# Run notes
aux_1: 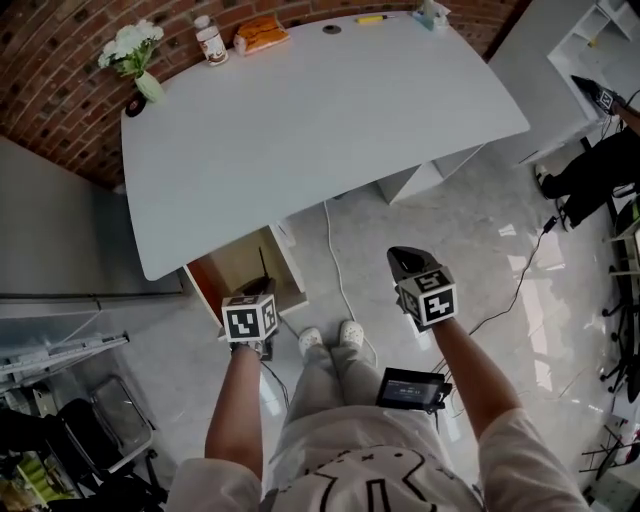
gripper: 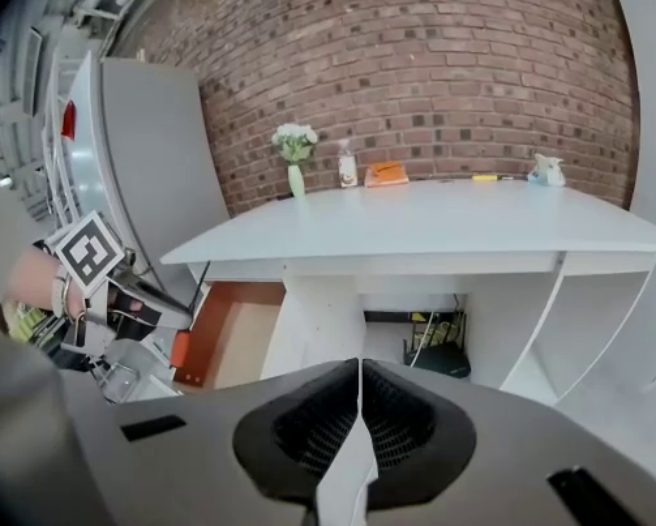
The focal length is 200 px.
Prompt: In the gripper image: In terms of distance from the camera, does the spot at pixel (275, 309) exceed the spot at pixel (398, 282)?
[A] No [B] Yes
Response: [A]

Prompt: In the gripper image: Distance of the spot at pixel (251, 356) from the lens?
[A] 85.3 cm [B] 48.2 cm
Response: [B]

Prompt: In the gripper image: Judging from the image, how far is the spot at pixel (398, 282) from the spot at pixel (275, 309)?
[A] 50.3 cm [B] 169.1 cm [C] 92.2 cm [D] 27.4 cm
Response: [A]

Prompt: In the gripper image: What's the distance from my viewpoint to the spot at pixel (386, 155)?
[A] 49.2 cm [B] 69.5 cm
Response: [B]

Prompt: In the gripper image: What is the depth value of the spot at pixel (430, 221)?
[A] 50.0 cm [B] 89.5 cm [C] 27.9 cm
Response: [C]

